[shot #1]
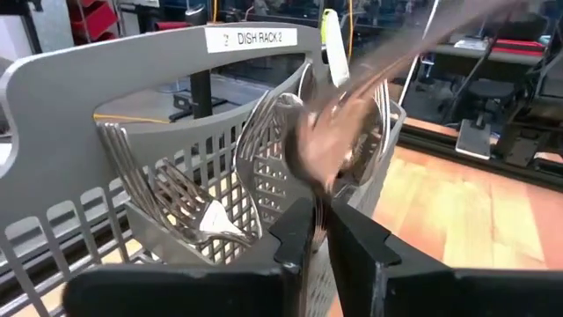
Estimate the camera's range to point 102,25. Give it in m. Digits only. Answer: 3.222
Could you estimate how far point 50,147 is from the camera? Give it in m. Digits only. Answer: 0.098
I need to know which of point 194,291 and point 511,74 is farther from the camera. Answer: point 511,74
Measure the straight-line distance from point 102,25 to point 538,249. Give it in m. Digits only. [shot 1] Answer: 4.091
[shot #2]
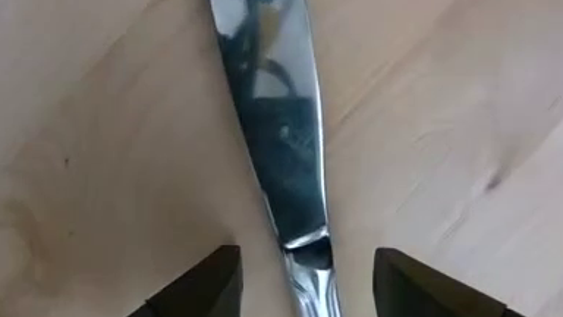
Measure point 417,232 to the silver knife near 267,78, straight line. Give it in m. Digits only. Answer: 0.056
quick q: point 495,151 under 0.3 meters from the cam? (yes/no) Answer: Yes
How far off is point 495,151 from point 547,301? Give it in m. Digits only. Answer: 0.055
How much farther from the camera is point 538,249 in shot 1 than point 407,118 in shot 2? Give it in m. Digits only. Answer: 0.204
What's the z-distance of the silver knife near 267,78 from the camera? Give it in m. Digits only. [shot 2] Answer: 0.089
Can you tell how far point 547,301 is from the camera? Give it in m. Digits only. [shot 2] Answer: 0.142
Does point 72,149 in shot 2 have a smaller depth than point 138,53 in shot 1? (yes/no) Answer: Yes
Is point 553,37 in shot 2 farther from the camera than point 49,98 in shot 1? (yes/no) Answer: Yes
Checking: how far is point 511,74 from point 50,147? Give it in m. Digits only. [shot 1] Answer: 0.850
